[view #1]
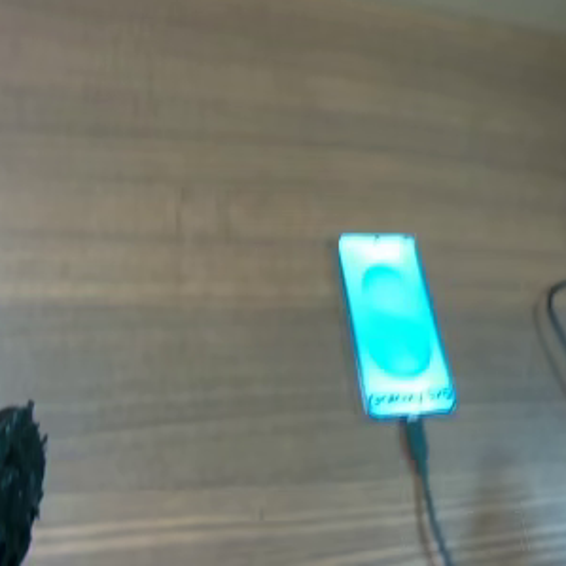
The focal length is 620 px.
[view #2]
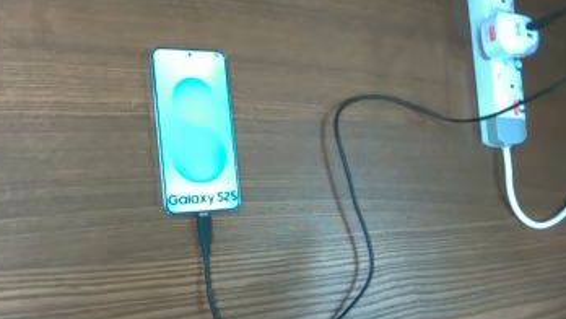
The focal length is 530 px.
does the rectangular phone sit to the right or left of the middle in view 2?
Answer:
left
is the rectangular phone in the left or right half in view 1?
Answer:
right
